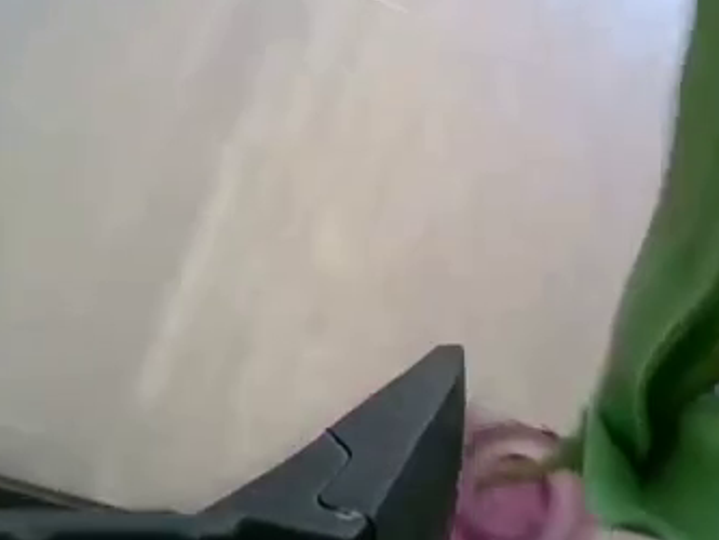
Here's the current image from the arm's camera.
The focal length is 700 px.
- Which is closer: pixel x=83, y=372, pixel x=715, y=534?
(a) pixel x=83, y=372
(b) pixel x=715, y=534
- (b) pixel x=715, y=534
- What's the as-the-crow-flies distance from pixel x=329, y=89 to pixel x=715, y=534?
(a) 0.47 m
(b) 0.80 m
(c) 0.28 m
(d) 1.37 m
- (c) 0.28 m
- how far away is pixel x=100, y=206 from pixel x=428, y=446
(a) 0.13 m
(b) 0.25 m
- (b) 0.25 m
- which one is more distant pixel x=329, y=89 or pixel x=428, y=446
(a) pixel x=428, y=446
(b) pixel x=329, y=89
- (b) pixel x=329, y=89
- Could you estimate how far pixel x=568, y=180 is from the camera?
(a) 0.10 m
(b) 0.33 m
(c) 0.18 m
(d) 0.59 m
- (b) 0.33 m
